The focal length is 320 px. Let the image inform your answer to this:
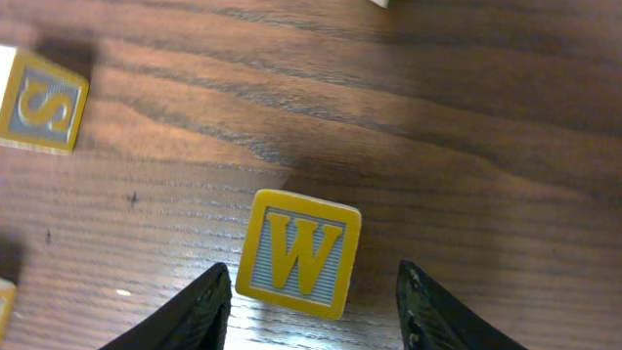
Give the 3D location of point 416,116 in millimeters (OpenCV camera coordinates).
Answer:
(38, -21, 114)

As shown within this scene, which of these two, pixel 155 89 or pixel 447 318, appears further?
pixel 155 89

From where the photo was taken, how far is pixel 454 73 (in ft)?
0.375

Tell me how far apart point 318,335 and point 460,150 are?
8.3 cm

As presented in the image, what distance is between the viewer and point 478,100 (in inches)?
4.45

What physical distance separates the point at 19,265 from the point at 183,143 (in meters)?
0.082

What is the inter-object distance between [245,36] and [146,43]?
4.1cm

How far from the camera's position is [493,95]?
113 mm

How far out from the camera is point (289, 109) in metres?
0.118

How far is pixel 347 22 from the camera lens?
11.9cm

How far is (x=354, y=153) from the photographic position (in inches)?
4.54

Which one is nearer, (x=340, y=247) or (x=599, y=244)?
(x=340, y=247)

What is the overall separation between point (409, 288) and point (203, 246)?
2.90 inches

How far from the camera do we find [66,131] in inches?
4.66

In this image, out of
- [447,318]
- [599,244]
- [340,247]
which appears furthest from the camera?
[599,244]

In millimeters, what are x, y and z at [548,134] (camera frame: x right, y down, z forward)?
(83, -14, 111)

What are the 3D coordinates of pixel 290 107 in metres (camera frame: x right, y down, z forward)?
(-0.008, -0.025, 0.118)

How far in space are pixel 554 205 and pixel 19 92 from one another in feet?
0.593

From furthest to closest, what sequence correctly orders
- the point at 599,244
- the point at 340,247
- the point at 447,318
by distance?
the point at 599,244 > the point at 340,247 > the point at 447,318

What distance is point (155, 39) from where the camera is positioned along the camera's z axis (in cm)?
12.4

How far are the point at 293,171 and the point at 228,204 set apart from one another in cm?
2.7

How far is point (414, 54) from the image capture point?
0.116 meters
